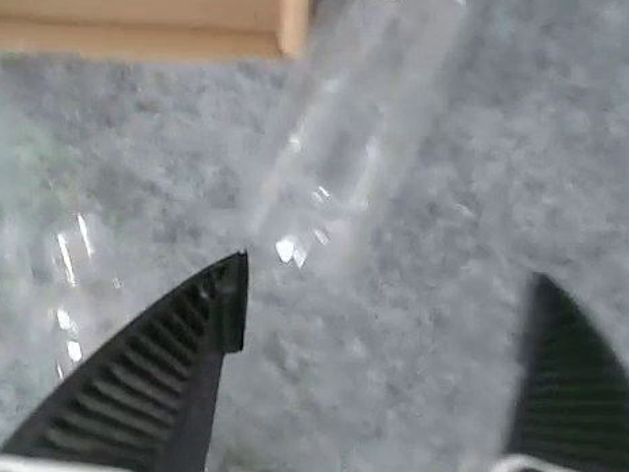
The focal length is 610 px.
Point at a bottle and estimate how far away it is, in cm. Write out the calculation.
Pixel: (366, 97)
Edge pixels: (310, 42), (445, 97)
Size in the image = √((445 - 310)² + (97 - 42)²) = 146 px
Physical size ≈ 4.8 cm
Depth = focal length × physical size / size in the image = 610 × 4.8 / 146 = 20.1 cm
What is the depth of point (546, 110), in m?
0.20
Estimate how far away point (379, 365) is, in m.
0.23
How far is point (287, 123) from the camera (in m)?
0.20
